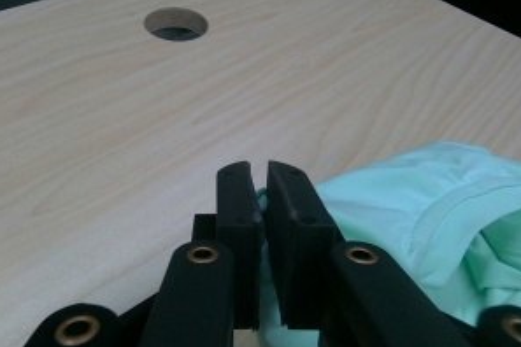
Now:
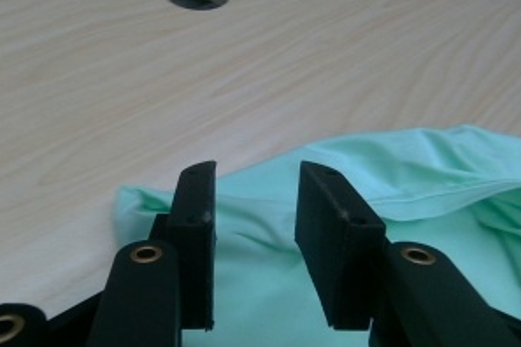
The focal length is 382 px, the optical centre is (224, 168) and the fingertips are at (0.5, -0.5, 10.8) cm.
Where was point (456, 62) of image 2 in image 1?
[422, 81]
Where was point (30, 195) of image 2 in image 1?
[24, 225]
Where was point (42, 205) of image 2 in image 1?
[36, 235]
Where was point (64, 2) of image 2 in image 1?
[51, 38]
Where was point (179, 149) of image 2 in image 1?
[164, 176]
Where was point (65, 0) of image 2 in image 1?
[52, 36]
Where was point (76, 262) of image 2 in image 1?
[69, 286]
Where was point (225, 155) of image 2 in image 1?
[207, 179]
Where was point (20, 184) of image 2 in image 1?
[14, 215]
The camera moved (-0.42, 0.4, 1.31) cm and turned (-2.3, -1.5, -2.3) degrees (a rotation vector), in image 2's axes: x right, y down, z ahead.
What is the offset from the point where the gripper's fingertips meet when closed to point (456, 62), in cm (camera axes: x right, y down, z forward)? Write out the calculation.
In image 1: (422, 81)
Lens distortion: small, but the point shifts too little to triangulate reliably
Estimated depth: about 26.2 cm
Right of the camera: about 16.1 cm
Down from the camera: about -7.4 cm
From the fingertips = (right, down, depth) - fingertips = (16.1, -7.4, 26.2) - (0.5, -0.5, 10.8) = (15.6, -6.9, 15.4) cm
Would closing now pinch that exact spot? no
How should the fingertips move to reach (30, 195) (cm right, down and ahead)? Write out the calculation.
In image 1: (24, 225)
Lens distortion: small
Without the rotation = (24, 225) rotated by (2.3, 1.5, 2.3) degrees = (36, 201)
Parallax in x = 36 - 30 = 6 px, too small to triangulate
Estimated depth: about 16.5 cm
Right of the camera = (x - centre x) * depth / focal length = (30 - 224) * 16.5 / 382 = -8.4 cm
Down from the camera = (y - centre y) * depth / focal length = (195 - 168) * 16.5 / 382 = 1.2 cm
From the fingertips = (right, down, depth) - fingertips = (-8.4, 1.2, 16.5) - (0.5, -0.5, 10.8) = (-8.9, 1.7, 5.7) cm
Would closing now pinch that exact spot? no
